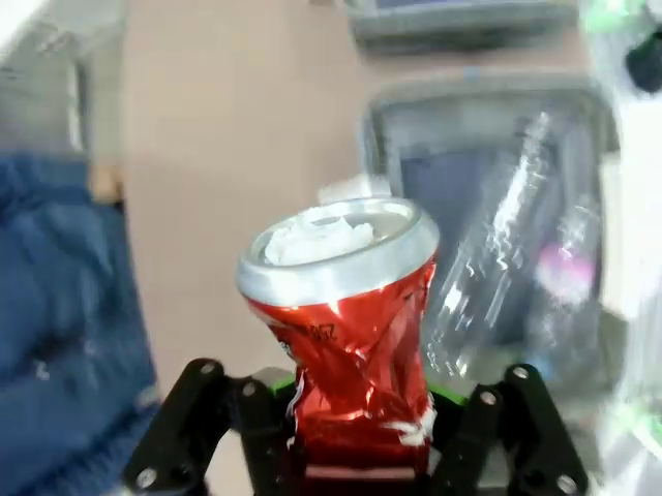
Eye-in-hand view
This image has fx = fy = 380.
Query: Depth estimate for the spot at [287, 299], please. Use a full sentence.
Result: From where the picture was taken, the spot at [287, 299] is about 8.4 centimetres away.
Query: Roughly how far is the spot at [144, 322] from the spot at [272, 383] in the actual scene? Use a full sentence.
Result: As the crow flies, the spot at [144, 322] to the spot at [272, 383] is 46.2 centimetres.
Query: In three-dimensional space, how far apart are the spot at [287, 299] and the spot at [33, 184]? Use a full sentence.
Result: The segment joining the spot at [287, 299] and the spot at [33, 184] has a length of 54.1 centimetres.
Query: how far is the spot at [647, 291] from the spot at [393, 158] in real life
Use a full sentence.
Result: The 3D distance between the spot at [393, 158] and the spot at [647, 291] comes to 28.0 centimetres.
Query: Distance from camera to the spot at [544, 373]: does it exceed 60 centimetres?
Result: nope
